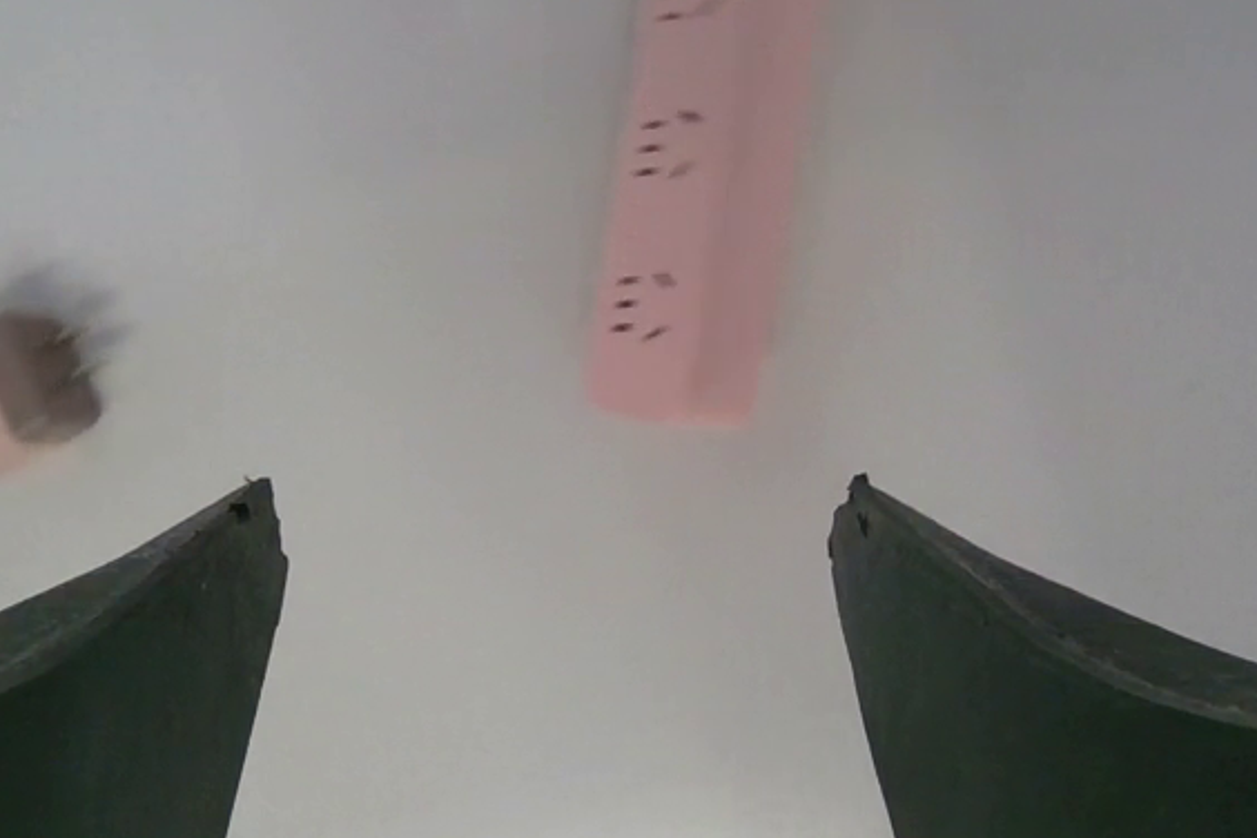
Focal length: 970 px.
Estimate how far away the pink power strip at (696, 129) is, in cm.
27.9
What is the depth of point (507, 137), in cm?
29.3
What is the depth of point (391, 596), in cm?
29.7
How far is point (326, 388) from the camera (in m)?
0.302
